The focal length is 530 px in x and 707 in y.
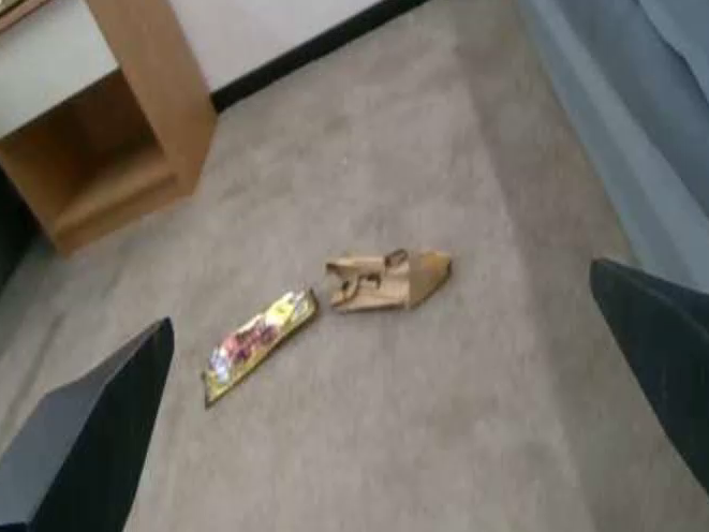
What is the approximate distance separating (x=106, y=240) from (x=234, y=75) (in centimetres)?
47.0

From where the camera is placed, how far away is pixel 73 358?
3.350 feet

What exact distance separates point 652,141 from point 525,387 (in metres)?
0.283

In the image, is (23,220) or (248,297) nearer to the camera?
(248,297)

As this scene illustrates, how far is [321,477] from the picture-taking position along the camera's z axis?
63.6 cm

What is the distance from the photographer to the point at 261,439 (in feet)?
2.325

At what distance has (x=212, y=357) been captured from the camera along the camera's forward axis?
32.43 inches

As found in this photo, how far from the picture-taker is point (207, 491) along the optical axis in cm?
69.5

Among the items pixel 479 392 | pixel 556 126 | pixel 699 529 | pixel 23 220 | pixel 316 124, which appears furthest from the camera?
pixel 23 220

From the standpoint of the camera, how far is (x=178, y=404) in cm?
81.8

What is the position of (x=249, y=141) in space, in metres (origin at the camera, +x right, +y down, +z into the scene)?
(-0.259, -0.232, 1.281)

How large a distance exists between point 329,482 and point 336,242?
343 millimetres

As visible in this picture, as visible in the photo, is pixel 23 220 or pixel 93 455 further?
pixel 23 220

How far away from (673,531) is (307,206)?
695 mm

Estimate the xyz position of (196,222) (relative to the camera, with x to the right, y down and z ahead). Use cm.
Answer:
(-34.6, -7.3, 114.7)

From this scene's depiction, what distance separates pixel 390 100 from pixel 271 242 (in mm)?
351

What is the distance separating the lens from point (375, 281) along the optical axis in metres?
0.750

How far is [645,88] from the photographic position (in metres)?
0.359

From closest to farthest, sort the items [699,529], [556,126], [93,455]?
[93,455]
[699,529]
[556,126]

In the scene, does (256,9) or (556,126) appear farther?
(256,9)

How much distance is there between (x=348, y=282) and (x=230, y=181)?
0.530 meters

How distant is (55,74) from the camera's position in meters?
1.088

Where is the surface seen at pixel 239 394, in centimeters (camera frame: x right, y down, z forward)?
(-16.7, 13.8, 77.4)
